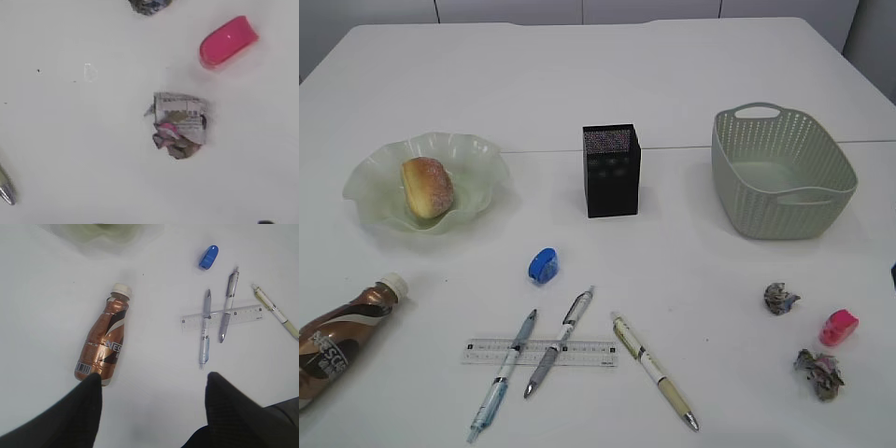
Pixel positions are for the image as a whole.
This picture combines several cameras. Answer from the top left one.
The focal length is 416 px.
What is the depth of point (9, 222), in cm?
32.5
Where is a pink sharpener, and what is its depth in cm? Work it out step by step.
Location: (227, 41)
Edges: (199, 60), (250, 25)
Span in the image = √((250 - 199)² + (60 - 25)²) = 62 px
Actual span ≈ 3.9 cm
Depth = focal length × actual span / span in the image = 416 × 3.9 / 62 = 26.2 cm
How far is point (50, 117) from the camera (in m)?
0.312
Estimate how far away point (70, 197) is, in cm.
31.6
